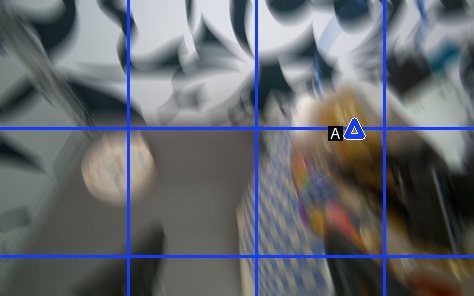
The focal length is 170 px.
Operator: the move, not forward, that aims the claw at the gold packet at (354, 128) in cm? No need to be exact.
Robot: 12 right and 2 up
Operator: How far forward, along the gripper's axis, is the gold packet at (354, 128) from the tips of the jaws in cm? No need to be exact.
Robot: 10
